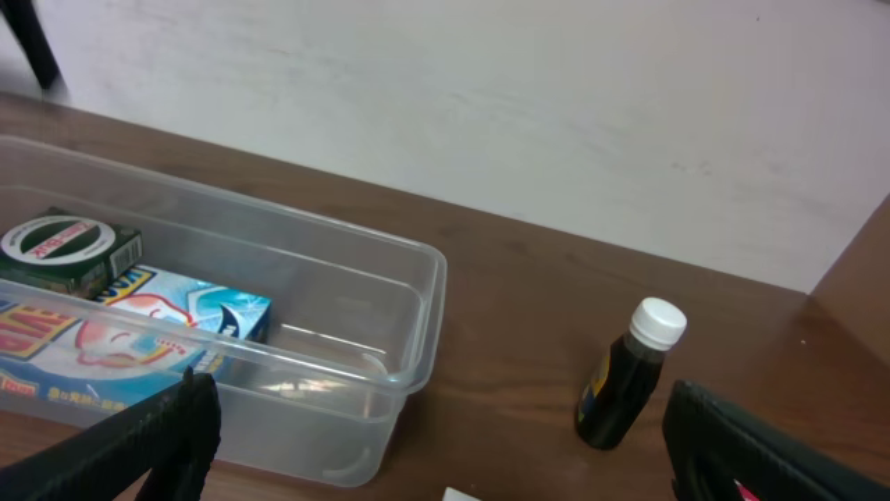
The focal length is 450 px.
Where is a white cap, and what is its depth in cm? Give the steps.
Position in the image: (659, 319)
Opposite edges: (647, 345), (668, 302)
Apparent size = sqrt((668 - 647)^2 + (345 - 302)^2) = 48 px
Physical size ≈ 3.2 cm
Distance = focal length * physical size / apparent size = 450 * 3.2 / 48 = 30.0 cm
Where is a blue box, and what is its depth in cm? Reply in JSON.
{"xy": [91, 369], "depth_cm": 21.1}
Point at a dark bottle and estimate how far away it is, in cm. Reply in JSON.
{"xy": [616, 394], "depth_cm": 29.7}
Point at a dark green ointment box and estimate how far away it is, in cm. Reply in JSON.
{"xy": [66, 251], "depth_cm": 27.2}
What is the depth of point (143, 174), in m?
0.29
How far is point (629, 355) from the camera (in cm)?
28.9
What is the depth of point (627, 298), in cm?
51.8
